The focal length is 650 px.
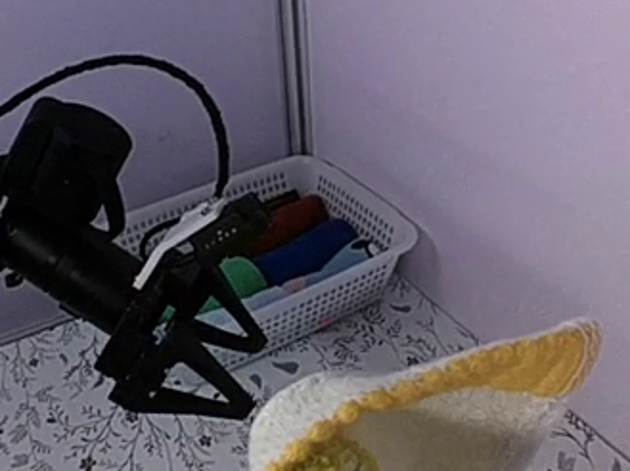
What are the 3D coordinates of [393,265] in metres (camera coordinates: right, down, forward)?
(0.094, 0.036, 0.782)

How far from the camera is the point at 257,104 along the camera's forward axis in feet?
2.938

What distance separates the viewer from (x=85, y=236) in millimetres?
412

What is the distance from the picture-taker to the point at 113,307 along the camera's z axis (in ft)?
1.350

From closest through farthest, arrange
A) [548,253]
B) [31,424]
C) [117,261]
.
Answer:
1. [117,261]
2. [548,253]
3. [31,424]

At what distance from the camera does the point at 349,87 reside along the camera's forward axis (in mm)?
810

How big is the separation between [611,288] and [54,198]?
0.471 m

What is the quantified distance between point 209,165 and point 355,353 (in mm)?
341

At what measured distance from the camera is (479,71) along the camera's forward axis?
605 millimetres

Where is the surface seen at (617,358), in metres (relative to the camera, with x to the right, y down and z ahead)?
(0.289, 0.123, 0.576)

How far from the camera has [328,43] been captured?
81.1 cm

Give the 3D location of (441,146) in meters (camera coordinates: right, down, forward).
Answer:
(0.138, -0.095, 0.699)

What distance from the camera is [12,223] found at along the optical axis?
39.8cm

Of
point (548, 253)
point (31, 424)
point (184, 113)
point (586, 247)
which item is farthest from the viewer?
point (184, 113)

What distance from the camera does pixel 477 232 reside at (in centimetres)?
69.6

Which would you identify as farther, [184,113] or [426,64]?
[184,113]

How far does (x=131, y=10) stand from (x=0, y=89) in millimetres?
184

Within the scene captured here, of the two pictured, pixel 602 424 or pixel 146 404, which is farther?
pixel 602 424

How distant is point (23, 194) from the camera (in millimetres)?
384

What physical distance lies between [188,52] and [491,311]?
489 mm

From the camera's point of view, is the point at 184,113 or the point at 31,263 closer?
the point at 31,263

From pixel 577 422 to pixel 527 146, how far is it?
0.299m

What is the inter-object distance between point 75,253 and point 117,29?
1.392 ft
